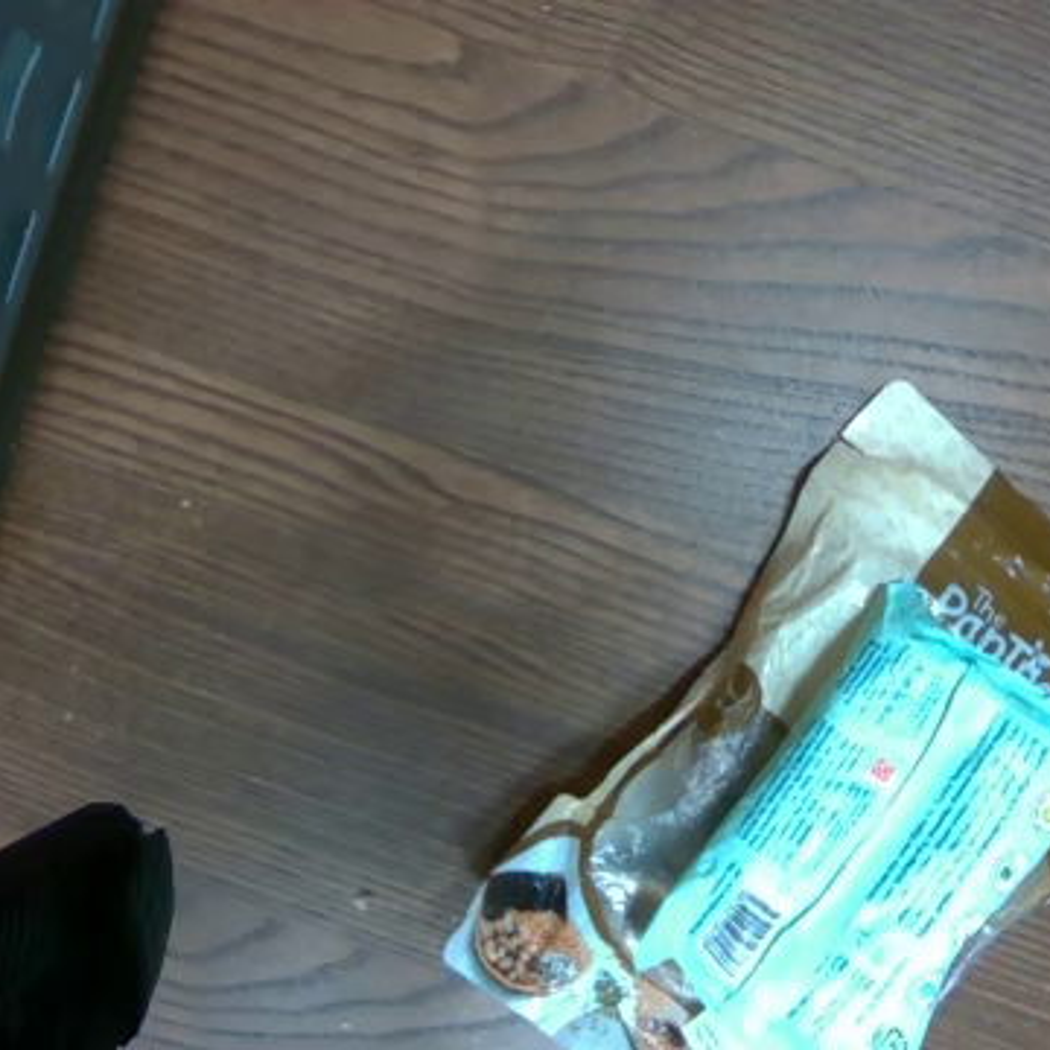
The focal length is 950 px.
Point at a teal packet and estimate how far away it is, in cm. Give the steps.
Location: (917, 791)
Edge pixels: (757, 783), (978, 935)
Apparent span = sqrt((978 - 757)^2 + (935 - 783)^2) = 268 px
True span ≈ 7.0 cm
Distance = focal length * true span / apparent span = 950 * 7.0 / 268 = 24.8 cm
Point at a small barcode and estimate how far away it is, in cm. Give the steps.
Location: (742, 931)
Edge pixels: (718, 966), (760, 903)
Apparent span = sqrt((760 - 718)^2 + (966 - 903)^2) = 76 px
True span ≈ 2.1 cm
Distance = focal length * true span / apparent span = 950 * 2.1 / 76 = 26.2 cm
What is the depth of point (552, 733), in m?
0.304
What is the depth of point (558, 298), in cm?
29.6
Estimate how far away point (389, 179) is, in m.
0.293
